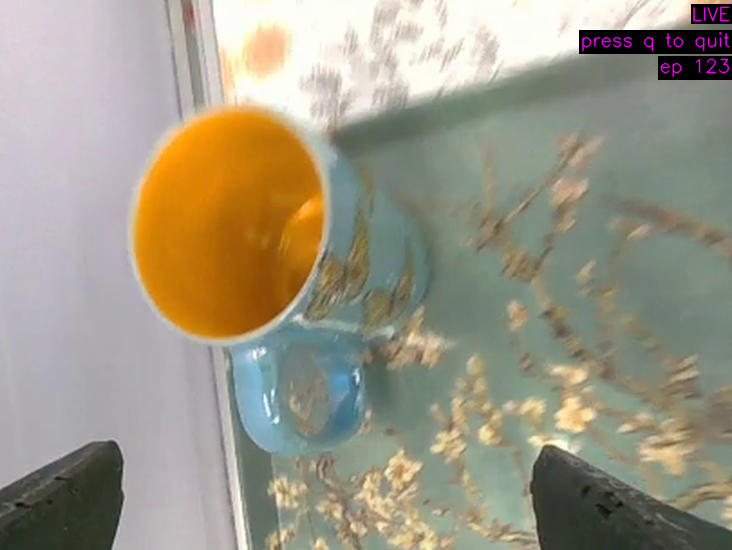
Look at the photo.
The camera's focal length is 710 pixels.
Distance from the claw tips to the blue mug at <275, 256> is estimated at 210 millimetres.
